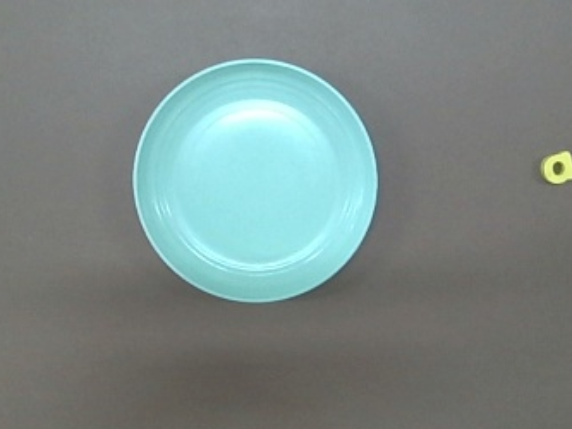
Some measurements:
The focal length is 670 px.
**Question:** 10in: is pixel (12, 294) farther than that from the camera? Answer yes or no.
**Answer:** yes

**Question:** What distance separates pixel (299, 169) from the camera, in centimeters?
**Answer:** I'd estimate 55.3cm.

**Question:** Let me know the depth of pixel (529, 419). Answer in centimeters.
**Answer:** That's 59.8cm.

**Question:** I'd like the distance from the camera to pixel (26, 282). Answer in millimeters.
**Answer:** Roughly 569mm.

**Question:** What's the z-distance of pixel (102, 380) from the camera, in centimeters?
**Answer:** 58.2cm, roughly.

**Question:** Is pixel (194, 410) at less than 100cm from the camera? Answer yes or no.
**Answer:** yes

